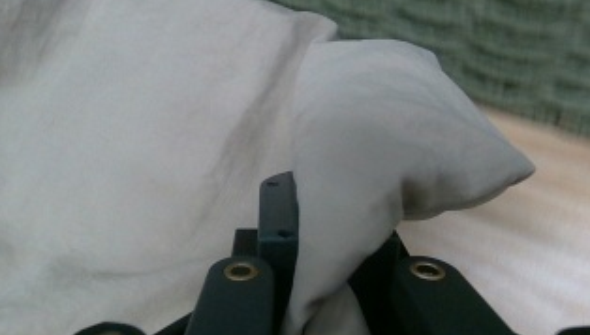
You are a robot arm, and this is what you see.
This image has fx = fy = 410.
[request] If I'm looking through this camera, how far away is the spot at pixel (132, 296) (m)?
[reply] 0.109 m.
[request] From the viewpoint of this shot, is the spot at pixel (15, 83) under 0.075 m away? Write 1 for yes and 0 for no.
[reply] 0
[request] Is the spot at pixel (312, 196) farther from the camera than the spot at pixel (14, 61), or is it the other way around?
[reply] I think the spot at pixel (14, 61).
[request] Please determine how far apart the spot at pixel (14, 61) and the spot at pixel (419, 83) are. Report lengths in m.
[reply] Approximately 0.133 m.
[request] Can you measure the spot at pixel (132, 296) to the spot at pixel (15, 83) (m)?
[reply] I get 0.089 m.
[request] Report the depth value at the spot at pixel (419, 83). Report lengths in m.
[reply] I'd say 0.092 m.
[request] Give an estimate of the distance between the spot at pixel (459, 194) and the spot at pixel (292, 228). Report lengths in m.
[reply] About 0.033 m.
